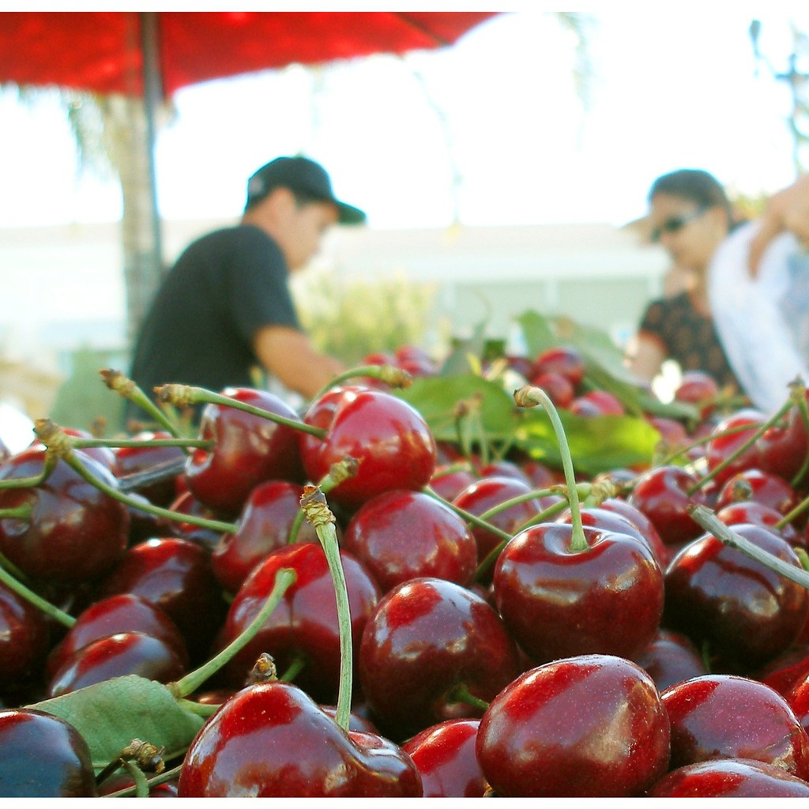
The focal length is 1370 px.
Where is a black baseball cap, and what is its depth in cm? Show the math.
Position in the image: (300, 182)
Edges: (257, 171), (365, 215)
Size in pixels = sqrt((365 - 257)^2 + (215 - 171)^2) = 117 px
Actual size: about 25.8 cm
Depth = focal length * actual size / size in pixels = 1370 * 25.8 / 117 = 302.1 cm
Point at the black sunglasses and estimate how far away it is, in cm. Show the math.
Position in the image: (677, 223)
Edges: (650, 237), (708, 206)
Size in pixels = sqrt((708 - 650)^2 + (237 - 206)^2) = 66 px
Actual size: about 15.4 cm
Depth = focal length * actual size / size in pixels = 1370 * 15.4 / 66 = 319.7 cm
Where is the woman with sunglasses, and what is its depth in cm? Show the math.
Position in the image: (692, 251)
Edges: (680, 368), (692, 169)
Size in pixels = sqrt((692 - 680)^2 + (368 - 169)^2) = 199 px
Actual size: about 47.4 cm
Depth = focal length * actual size / size in pixels = 1370 * 47.4 / 199 = 326.3 cm
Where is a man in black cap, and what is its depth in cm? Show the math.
Position in the image: (243, 293)
Edges: (141, 416), (324, 169)
Size in pixels = sqrt((324 - 141)^2 + (416 - 169)^2) = 307 px
Actual size: about 62.7 cm
Depth = focal length * actual size / size in pixels = 1370 * 62.7 / 307 = 279.8 cm
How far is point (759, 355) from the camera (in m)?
2.875
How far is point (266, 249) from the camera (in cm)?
277.0
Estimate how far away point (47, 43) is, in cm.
352.5
